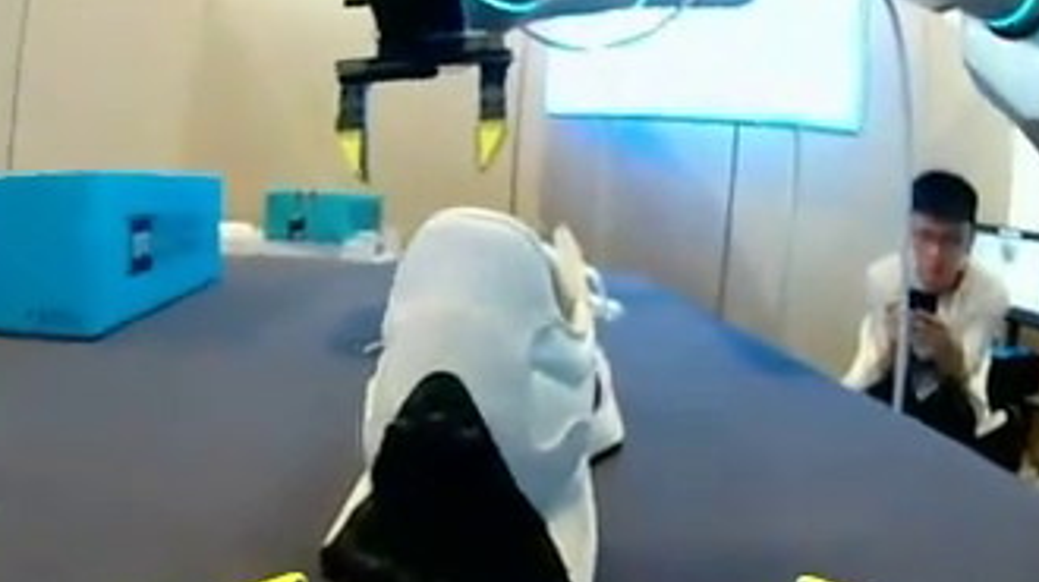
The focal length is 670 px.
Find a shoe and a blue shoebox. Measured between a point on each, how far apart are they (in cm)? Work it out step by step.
Shoe: at (467, 526), depth ≈ 19.0 cm
Blue shoebox: at (17, 256), depth ≈ 42.8 cm
Difference across the image ≈ 45.0 cm
Depth difference = 42.8 − 19.0 = 23.8 cm
Straight-line distance = √(difference across the image² + depth difference²) = √(45.0² + 23.8²) = 50.9 cm
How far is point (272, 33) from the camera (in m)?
2.396
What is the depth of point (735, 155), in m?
2.220
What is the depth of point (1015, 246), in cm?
207.1
